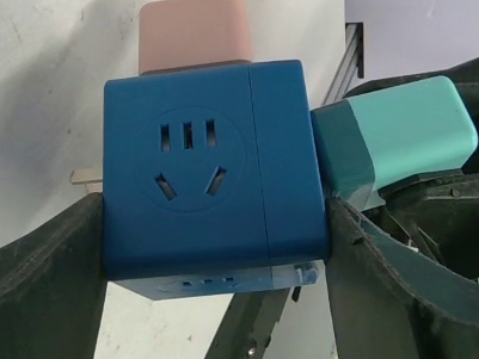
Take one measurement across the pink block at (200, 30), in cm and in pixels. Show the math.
Physical span ≈ 3.9 cm
Edge pixels: (139, 38), (248, 25)
Span in the image = √((248 - 139)² + (38 - 25)²) = 110 px
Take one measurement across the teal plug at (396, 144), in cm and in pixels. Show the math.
Physical span ≈ 2.6 cm
Edge pixels: (378, 91), (407, 177)
Span in the image = √((407 - 378)² + (177 - 91)²) = 91 px
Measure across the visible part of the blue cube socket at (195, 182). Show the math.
Physical span ≈ 5.6 cm
Edge pixels: (104, 191), (318, 170)
Span in the image = √((318 - 104)² + (191 - 170)²) = 215 px
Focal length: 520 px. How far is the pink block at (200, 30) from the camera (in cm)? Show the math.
Distance from the camera = focal length × physical span / span in the image = 520 × 3.9 / 110 = 18.4 cm
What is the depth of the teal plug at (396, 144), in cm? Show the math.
Distance from the camera = focal length × physical span / span in the image = 520 × 2.6 / 91 = 14.9 cm
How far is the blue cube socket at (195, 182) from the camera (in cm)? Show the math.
Distance from the camera = focal length × physical span / span in the image = 520 × 5.6 / 215 = 13.5 cm
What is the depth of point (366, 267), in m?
0.096
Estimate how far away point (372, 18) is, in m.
0.733
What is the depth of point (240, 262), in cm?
12.9
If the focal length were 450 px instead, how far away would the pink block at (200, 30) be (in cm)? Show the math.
Distance from the camera = focal length × physical span / span in the image = 450 × 3.9 / 110 = 16.0 cm
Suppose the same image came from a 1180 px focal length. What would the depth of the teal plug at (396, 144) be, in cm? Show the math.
Distance from the camera = focal length × physical span / span in the image = 1180 × 2.6 / 91 = 33.7 cm
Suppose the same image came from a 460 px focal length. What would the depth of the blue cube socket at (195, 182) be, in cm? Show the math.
Distance from the camera = focal length × physical span / span in the image = 460 × 5.6 / 215 = 12.0 cm
